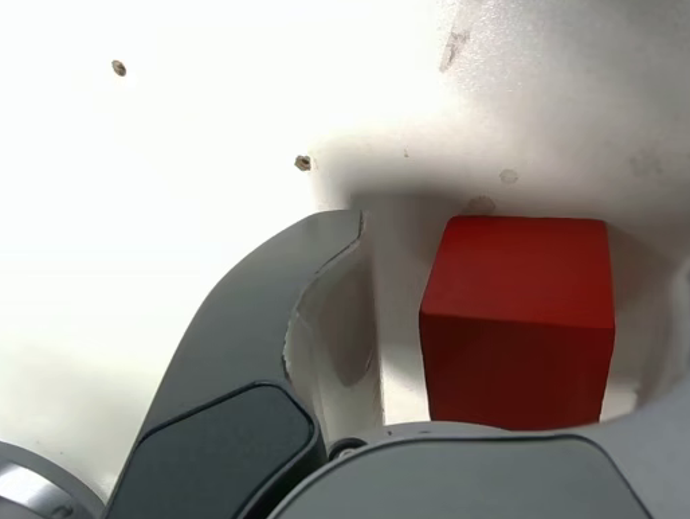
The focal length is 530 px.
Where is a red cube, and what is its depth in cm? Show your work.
Pixel: (520, 319)
Endpoints: (419, 321), (613, 326)
Size in the image = √((613 - 419)² + (326 - 321)²) = 194 px
Actual size ≈ 3.8 cm
Distance from the camera = focal length × actual size / size in the image = 530 × 3.8 / 194 = 10.4 cm
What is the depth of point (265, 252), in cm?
10.2
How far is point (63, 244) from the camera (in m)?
0.20
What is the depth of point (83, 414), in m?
0.29
